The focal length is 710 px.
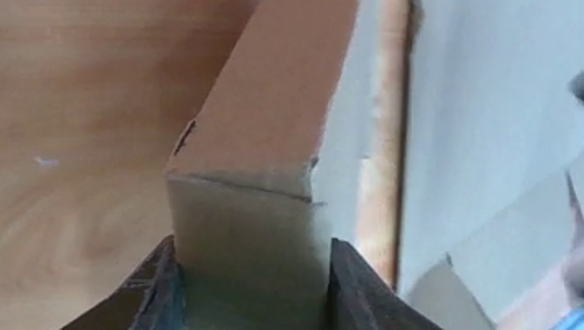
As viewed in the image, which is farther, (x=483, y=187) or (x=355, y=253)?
(x=483, y=187)

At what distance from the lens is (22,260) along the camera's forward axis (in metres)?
0.177

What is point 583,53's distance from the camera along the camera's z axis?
506 mm

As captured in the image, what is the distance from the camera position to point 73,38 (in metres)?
0.176

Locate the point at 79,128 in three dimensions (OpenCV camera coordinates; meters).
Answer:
(-0.056, -0.009, 0.183)

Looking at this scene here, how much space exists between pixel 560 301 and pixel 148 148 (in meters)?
0.497

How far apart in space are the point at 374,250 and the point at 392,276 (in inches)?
1.19

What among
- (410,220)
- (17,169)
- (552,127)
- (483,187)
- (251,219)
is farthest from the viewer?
(552,127)

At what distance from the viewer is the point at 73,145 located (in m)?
0.183

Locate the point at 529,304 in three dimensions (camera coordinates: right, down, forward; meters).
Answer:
(0.175, 0.103, 0.532)

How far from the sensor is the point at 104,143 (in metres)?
0.191

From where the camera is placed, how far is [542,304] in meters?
0.559

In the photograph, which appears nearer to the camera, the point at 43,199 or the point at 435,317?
the point at 43,199

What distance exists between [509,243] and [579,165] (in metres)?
0.132

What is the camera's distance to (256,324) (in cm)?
13.3

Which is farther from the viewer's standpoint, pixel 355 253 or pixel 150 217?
pixel 150 217

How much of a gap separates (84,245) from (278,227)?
0.090 meters

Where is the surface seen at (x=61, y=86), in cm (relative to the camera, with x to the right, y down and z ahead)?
(-5.8, -2.0, 17.6)

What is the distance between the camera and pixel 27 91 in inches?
6.64

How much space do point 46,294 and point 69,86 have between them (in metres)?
0.056

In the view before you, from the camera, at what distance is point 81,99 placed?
7.16 inches

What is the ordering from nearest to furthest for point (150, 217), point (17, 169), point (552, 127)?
1. point (17, 169)
2. point (150, 217)
3. point (552, 127)

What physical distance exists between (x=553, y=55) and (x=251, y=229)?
386 millimetres
